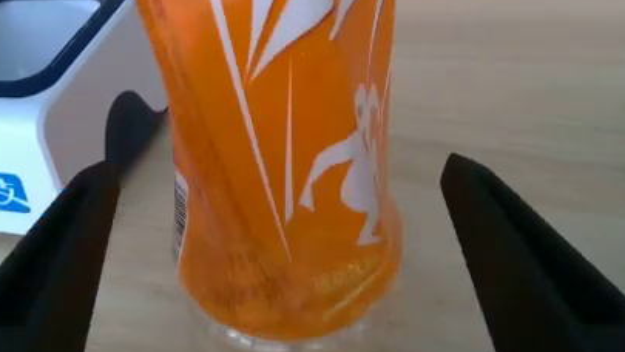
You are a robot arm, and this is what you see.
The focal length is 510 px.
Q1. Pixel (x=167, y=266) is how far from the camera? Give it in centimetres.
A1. approx. 18.9 centimetres

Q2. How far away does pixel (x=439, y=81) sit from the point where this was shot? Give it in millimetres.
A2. approx. 297 millimetres

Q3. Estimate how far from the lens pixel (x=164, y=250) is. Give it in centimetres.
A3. approx. 19.5 centimetres

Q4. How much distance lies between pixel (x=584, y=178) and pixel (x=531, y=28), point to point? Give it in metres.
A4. approx. 0.157 metres

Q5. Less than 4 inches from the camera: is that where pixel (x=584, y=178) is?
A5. no

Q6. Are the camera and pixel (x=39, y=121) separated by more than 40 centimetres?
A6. no

